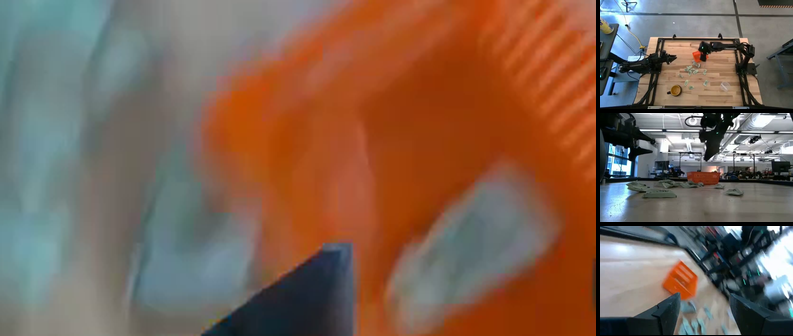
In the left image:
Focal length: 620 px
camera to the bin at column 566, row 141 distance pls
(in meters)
It's 0.209 meters away.

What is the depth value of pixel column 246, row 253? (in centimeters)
22.4 centimeters or so.

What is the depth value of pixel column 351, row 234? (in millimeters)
219 millimeters or so.

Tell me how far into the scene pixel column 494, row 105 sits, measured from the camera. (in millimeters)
I'd estimate 216 millimeters.

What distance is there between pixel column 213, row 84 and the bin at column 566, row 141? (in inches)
I'd say 5.1 inches.

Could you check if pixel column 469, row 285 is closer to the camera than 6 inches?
No

